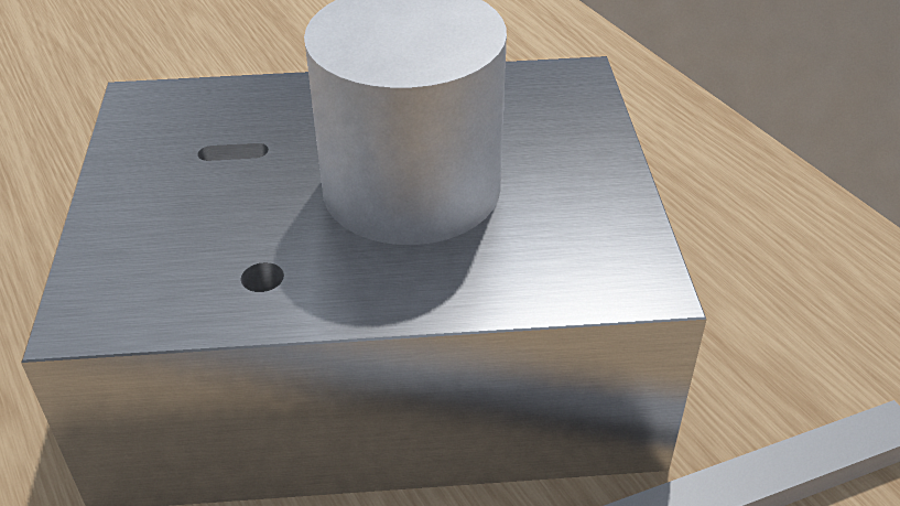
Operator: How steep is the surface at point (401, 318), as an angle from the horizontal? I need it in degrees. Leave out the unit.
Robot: 0
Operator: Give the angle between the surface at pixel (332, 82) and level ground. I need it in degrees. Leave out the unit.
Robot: 90
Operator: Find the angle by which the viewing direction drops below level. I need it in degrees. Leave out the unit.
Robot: 42
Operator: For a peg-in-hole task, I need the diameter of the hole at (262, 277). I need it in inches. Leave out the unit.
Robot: 0.5
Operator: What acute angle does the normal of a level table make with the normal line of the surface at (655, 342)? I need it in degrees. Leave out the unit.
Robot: 90
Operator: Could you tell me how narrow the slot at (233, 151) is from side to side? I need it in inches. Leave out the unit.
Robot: 0.3
